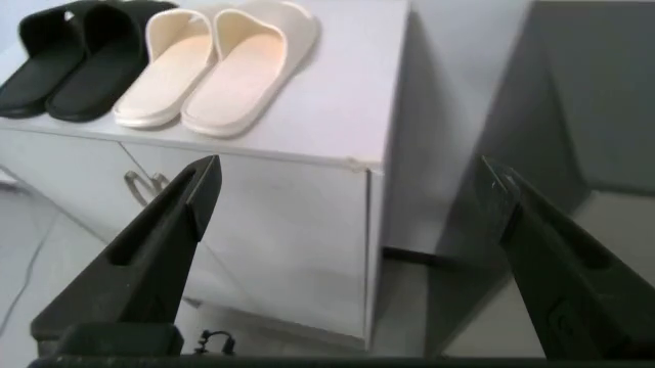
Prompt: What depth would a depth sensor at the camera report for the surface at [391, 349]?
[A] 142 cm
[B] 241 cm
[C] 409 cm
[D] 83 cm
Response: D

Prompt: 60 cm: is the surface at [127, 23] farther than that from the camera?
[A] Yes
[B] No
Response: B

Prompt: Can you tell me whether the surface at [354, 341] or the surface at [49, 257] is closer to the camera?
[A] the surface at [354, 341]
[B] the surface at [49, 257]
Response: A

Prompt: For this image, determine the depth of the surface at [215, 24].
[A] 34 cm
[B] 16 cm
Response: A

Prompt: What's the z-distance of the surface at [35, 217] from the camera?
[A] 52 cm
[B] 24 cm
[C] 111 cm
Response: C

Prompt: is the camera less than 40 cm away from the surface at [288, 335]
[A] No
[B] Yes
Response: A

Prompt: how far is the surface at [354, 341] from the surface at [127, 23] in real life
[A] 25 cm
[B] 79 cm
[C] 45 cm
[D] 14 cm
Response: B

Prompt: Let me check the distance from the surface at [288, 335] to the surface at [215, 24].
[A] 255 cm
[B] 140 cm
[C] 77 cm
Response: C

